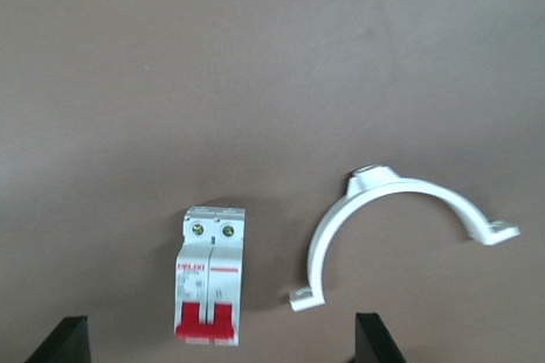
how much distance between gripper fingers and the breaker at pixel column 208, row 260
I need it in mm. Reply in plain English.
Measured at the fingertips, my distance to the breaker at pixel column 208, row 260 is 88 millimetres.

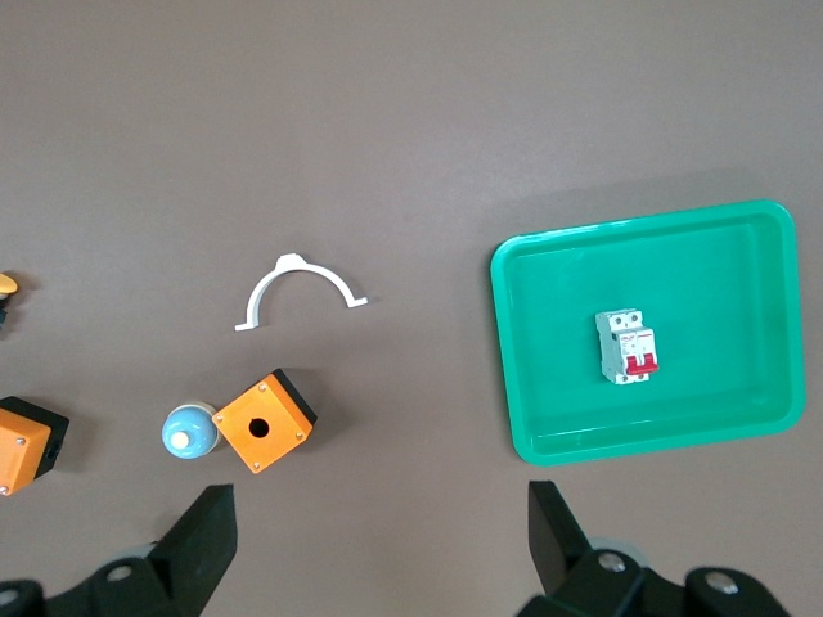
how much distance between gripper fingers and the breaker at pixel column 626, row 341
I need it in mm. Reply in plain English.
Measured at the fingertips, my distance to the breaker at pixel column 626, row 341 is 417 millimetres.

